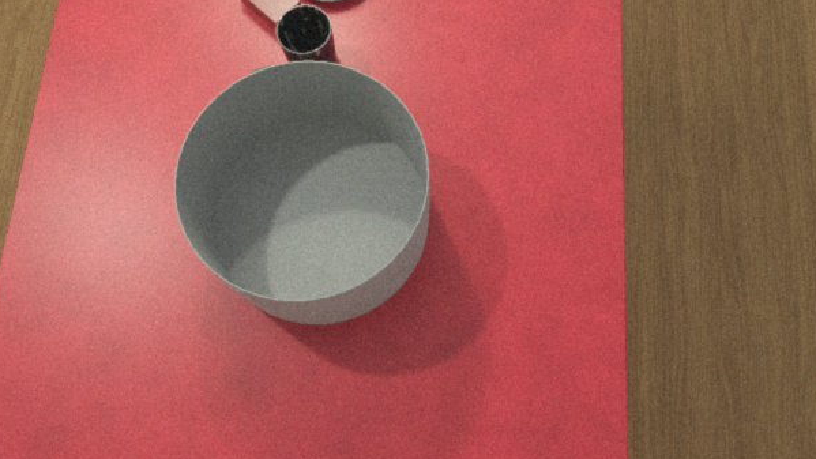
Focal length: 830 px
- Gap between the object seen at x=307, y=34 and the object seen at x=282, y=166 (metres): 0.04
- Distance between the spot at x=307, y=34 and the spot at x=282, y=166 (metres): 0.16
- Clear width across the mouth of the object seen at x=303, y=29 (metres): 0.06
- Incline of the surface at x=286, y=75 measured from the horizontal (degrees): 90
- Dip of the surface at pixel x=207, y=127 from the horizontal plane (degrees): 90
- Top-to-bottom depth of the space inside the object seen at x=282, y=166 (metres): 0.12
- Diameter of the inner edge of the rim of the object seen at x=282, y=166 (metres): 0.24
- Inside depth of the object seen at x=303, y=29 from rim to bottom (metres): 0.06
